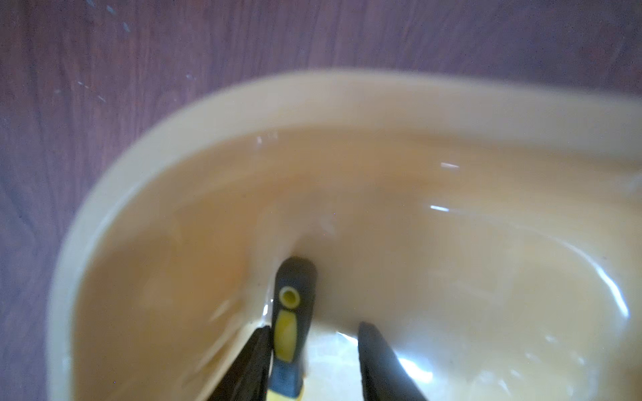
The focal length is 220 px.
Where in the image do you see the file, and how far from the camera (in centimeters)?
[293,277], 9.3 centimeters

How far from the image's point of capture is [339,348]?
10.4cm

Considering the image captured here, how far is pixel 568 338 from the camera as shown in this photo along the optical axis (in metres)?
0.083

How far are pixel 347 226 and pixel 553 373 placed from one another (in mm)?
95

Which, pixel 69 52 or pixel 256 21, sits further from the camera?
pixel 69 52

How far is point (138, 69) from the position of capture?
10.4cm

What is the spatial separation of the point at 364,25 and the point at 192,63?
0.074 m

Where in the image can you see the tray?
[243, 114]

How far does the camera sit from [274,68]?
0.301 feet

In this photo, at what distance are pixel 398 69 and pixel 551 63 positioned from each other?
0.157 ft

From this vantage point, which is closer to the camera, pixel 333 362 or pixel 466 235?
pixel 466 235

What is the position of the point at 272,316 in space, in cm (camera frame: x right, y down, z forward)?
(-1.9, 4.5, 9.7)

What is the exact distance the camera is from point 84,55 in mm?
109

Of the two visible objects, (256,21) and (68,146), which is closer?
(256,21)

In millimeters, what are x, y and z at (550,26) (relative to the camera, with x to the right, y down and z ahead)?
(75, -54, 72)

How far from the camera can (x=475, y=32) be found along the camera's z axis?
76 millimetres

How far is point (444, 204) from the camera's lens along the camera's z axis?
0.278 ft

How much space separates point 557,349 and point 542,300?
2.0 centimetres

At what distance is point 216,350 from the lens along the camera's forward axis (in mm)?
110
